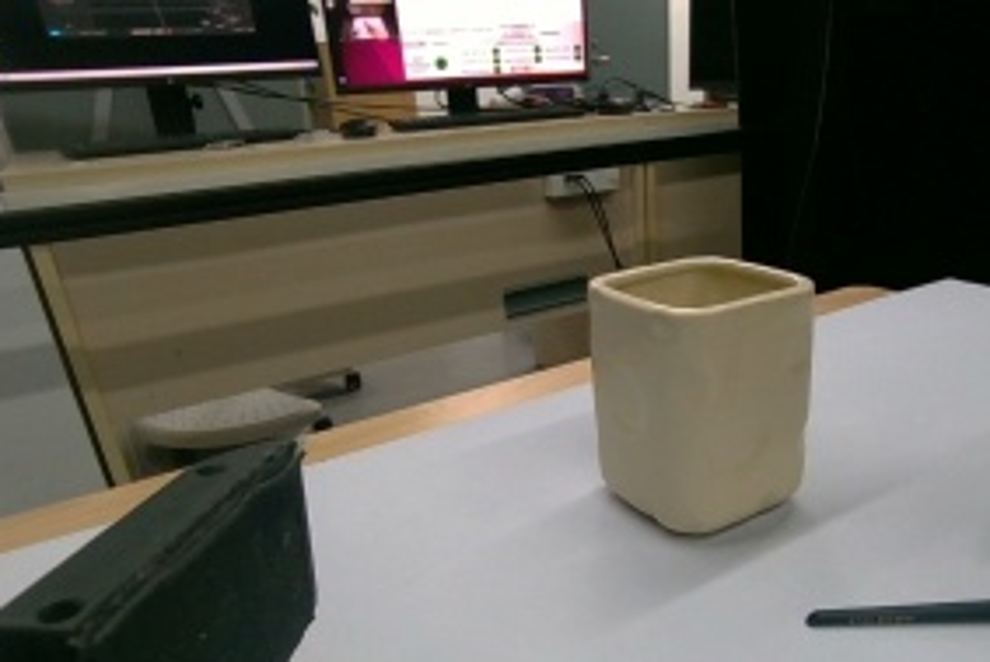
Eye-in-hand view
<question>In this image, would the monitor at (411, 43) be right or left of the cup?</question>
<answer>left</answer>
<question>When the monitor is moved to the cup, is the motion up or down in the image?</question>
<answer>down</answer>
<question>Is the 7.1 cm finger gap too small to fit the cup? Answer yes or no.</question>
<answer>Yes</answer>
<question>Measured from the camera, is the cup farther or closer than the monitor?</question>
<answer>closer</answer>
